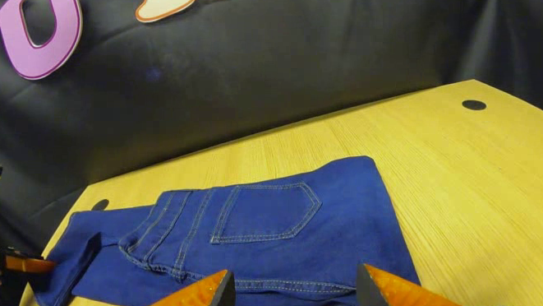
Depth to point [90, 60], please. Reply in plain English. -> That's 16.8 inches.
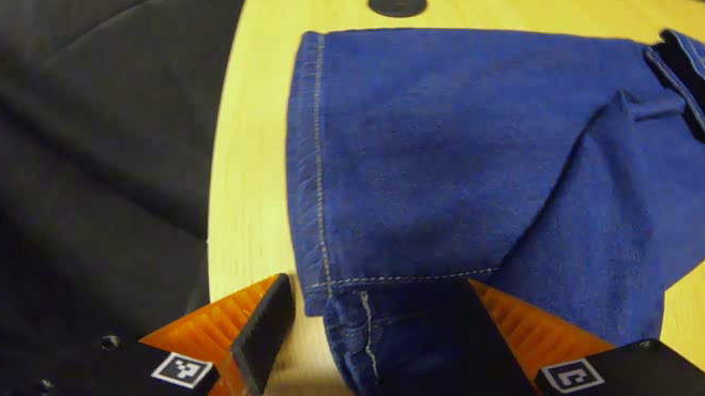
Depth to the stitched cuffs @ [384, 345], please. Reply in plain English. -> That's 5.5 inches.
